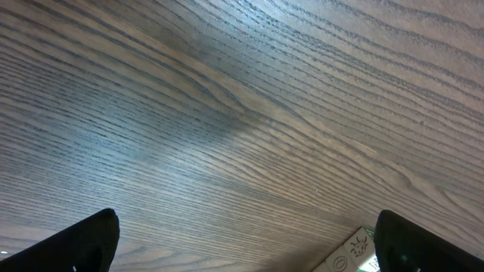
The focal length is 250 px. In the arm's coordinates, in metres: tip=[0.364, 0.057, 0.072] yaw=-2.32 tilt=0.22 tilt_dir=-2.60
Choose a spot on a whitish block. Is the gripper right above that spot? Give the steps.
Whitish block: at (358, 245)
Spot straight below the gripper: (216, 127)
Error right in the picture ≈ 0.141 m
Error up in the picture ≈ -0.147 m
Picture right, in the arm's axes = (cos(yaw), sin(yaw)) = (cos(-2.32), sin(-2.32)) = (-0.681, -0.732)
Picture up, in the arm's axes = (-sin(yaw), cos(yaw)) = (0.732, -0.681)
Move = error right × picture right + error up × picture up = 0.141 × (-0.681, -0.732) + (-0.147) × (0.732, -0.681) = (-0.204, -0.003) m
Goal = tip + move = (0.364, 0.057) + (-0.204, -0.003) = (0.160, 0.054) m
Distance to move = √((-0.204)² + (-0.003)²) = 0.204 m
Lined up (within 0.02 m)? 0.204 ≥ 0.02, so no
